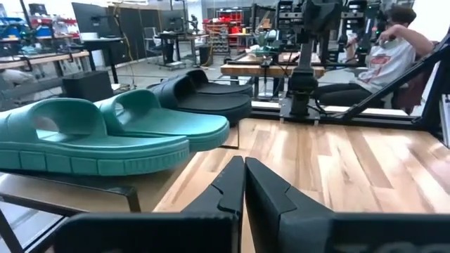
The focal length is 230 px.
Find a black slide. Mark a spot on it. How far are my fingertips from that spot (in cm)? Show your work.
Where the fingertips would meet: pixel (247, 168), depth ≈ 11.0 cm
Black slide: pixel (176, 92), depth ≈ 40.5 cm
Ahead = object depth − fingertip depth = 40.5 − 11.0 = 29.5 cm
Right of the fingertips ≈ -10.0 cm
Down from the fingertips ≈ -8.3 cm
Total distance = √(ahead² + right² + down²) = √(29.5² + (-10.0)² + (-8.3)²) = 32.2 cm
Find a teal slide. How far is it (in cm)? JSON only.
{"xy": [72, 148], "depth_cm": 20.2}
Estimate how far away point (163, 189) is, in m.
0.245
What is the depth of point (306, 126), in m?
0.728
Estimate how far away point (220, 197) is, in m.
0.066
